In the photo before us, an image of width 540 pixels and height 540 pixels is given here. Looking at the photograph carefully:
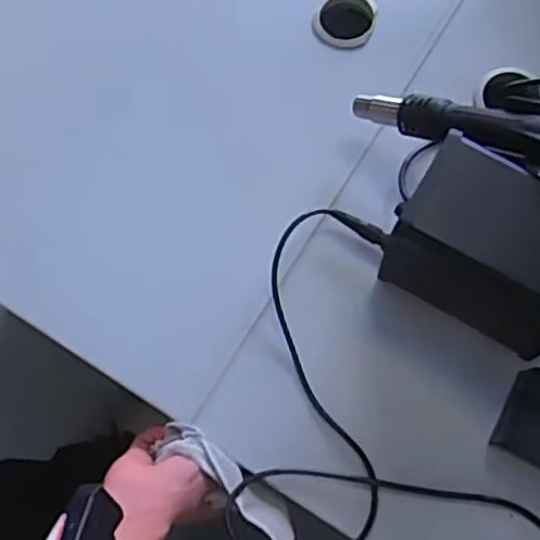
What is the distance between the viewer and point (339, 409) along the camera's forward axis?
0.618 meters

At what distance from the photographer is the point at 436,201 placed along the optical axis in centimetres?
51.8

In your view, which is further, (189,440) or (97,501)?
(189,440)

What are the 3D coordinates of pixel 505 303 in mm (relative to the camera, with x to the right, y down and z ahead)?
(185, 26, 551)

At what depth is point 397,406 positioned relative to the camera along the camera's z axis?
1.998ft

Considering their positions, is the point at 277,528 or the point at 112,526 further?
the point at 277,528

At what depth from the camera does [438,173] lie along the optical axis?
52.7 cm

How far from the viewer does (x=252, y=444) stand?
2.003ft

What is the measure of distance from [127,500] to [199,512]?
108 mm

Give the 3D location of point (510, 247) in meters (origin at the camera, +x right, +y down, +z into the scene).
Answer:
(0.174, -0.017, 0.510)

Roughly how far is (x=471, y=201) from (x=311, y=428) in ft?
0.782

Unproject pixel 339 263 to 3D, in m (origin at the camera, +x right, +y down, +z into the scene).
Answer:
(0.064, -0.006, 0.650)

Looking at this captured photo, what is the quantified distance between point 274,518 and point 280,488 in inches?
0.97

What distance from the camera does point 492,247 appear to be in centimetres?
51.0

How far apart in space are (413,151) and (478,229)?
0.165m

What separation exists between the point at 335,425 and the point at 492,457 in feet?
0.433

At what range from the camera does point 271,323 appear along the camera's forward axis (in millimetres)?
651

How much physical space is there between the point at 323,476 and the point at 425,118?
311 millimetres

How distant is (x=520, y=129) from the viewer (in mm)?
531

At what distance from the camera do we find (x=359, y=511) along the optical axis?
592mm
